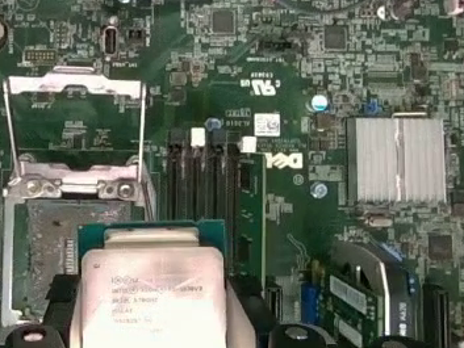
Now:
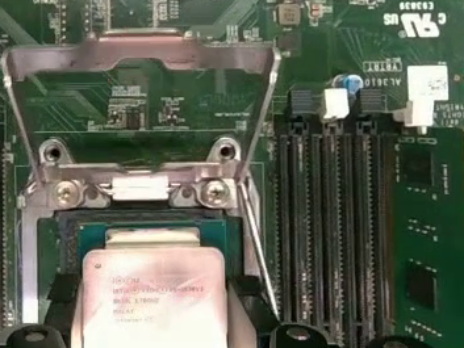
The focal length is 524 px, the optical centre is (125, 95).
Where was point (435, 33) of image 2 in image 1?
[273, 93]
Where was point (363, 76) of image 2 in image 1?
[225, 119]
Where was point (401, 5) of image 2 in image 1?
[252, 74]
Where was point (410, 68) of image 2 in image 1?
[256, 115]
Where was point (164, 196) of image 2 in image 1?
[94, 191]
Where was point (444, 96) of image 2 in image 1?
[277, 133]
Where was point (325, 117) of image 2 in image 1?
[192, 145]
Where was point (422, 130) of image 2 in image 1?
[248, 155]
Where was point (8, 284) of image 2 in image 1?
out of view
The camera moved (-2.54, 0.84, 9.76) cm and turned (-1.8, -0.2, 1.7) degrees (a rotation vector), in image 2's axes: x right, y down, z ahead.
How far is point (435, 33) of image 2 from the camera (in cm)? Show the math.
In image 1: (273, 93)
Lens distortion: small
Corrected for the turn = (273, 93) rotated by (1.8, 0.2, -1.7) degrees = (275, 72)
Shift in x = 275 - 435 = -160 px
Pixels from centre = 275 - 125 = 150 px
Depth = (focal length * move right - pixels from centre * move ahead) / shift = (524 * (-2.54) - 150 * 9.76) / (-160) = (-1330.96 - 1464) / (-160) = -2794.96 / (-160) = 17.5 cm
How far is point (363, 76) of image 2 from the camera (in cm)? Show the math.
In image 1: (225, 119)
Lens distortion: small
Corrected for the turn = (225, 119) rotated by (1.8, 0.2, -1.7) degrees = (227, 100)
Shift in x = 227 - 363 = -136 px
Pixels from centre = 227 - 125 = 102 px
Depth = (focal length * move right - pixels from centre * move ahead) / shift = (524 * (-2.54) - 102 * 9.76) / (-136) = (-1330.96 - 995.52) / (-136) = -2326.48 / (-136) = 17.1 cm
